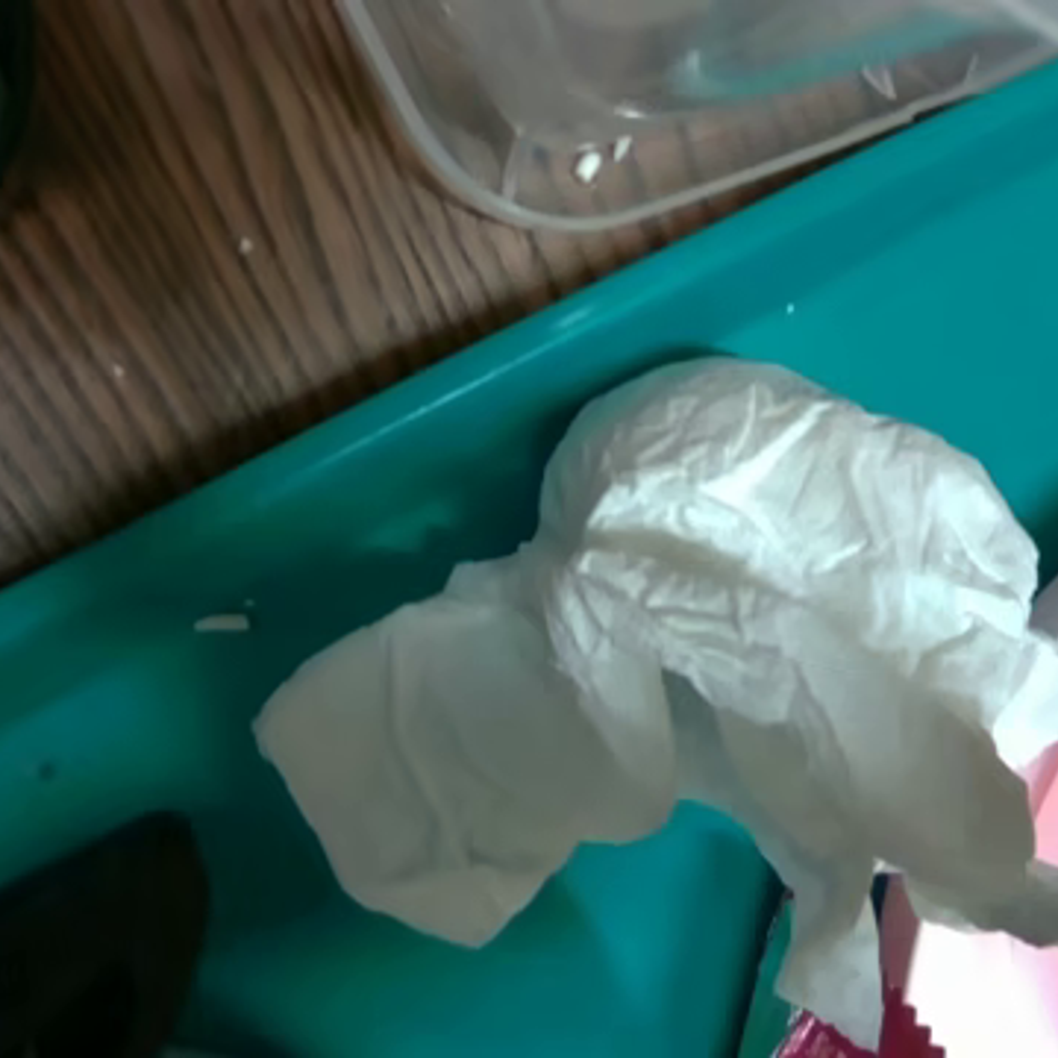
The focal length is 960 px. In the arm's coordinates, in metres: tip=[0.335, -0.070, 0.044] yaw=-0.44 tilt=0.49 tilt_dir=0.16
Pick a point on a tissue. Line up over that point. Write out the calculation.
Tissue: at (750, 648)
Where the gripper would land: (607, 811)
Offset right in the image ~ 0.012 m
Offset up in the image ~ 0.021 m
Image right, in the arm's axes = (cos(yaw), sin(yaw)) = (cos(-0.44), sin(-0.44)) = (0.905, -0.426)
Image up, in the arm's axes = (-sin(yaw), cos(yaw)) = (0.426, 0.905)
Move = offset right * image right + offset up * image up = 0.012 * (0.905, -0.426) + 0.021 * (0.426, 0.905) = (0.020, 0.014) m
Target = tip + move = (0.335, -0.070) + (0.020, 0.014) = (0.355, -0.056) m
Distance to move = sqrt(0.020**2 + 0.014**2) = 0.024 m
Lined up already (within 0.02 m)? 0.024 >= 0.02, so no
